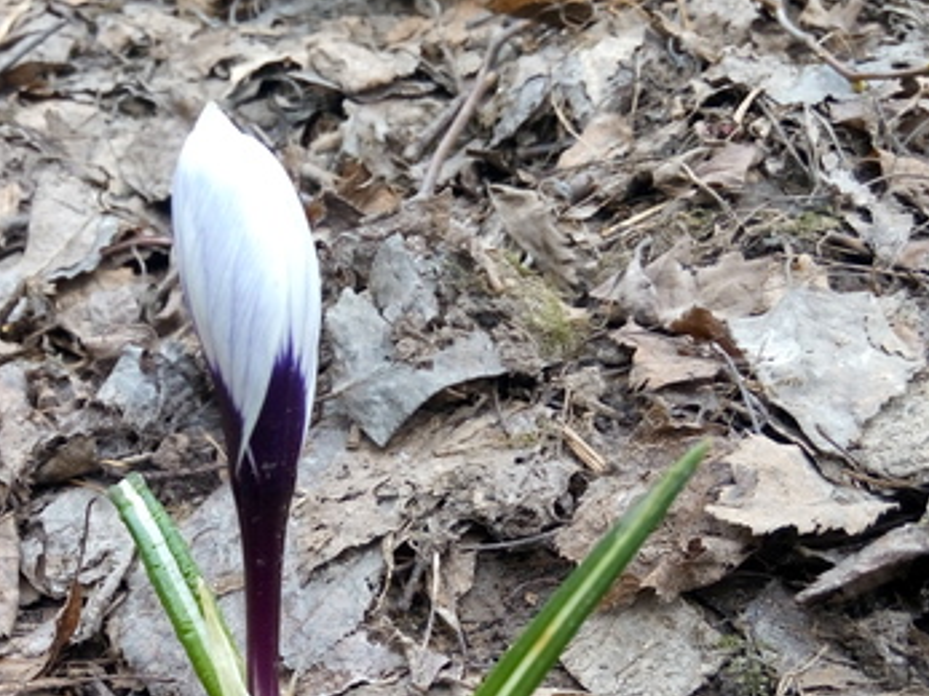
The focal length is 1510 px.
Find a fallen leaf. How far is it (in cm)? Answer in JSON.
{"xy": [788, 493], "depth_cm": 25.1}
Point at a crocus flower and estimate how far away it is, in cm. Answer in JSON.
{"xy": [252, 346], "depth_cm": 18.6}
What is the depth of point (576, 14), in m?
0.416
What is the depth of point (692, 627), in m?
0.247
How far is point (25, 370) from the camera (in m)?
0.334
